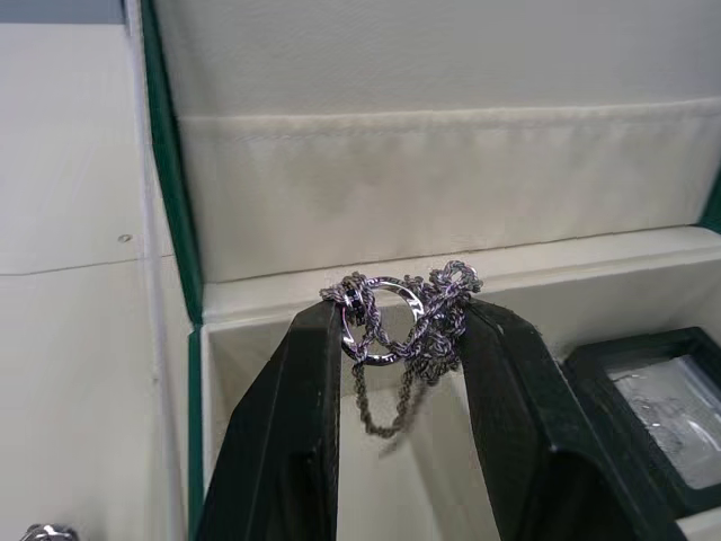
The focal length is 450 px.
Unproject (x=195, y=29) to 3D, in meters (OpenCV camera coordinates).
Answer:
(-0.043, -0.063, 0.116)

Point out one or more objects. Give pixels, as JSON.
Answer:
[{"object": "chain", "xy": [445, 324]}]

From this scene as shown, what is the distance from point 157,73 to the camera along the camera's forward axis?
112mm

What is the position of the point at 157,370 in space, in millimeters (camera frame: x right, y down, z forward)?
(-88, 43, 192)

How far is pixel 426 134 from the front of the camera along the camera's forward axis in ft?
0.483

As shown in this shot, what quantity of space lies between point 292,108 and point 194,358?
0.264ft

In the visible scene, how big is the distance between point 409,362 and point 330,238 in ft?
0.238

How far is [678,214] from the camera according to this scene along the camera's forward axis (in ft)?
0.627

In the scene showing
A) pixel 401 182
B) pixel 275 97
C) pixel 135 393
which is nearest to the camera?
pixel 275 97

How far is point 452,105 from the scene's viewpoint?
145 millimetres

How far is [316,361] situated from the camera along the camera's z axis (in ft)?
0.239

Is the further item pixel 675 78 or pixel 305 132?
pixel 675 78

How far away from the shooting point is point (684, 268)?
0.177 m

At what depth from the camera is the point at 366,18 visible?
0.126 metres

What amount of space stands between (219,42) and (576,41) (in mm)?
114

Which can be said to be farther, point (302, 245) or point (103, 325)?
point (103, 325)

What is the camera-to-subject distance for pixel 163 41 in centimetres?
11.5

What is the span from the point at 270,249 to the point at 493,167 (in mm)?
84
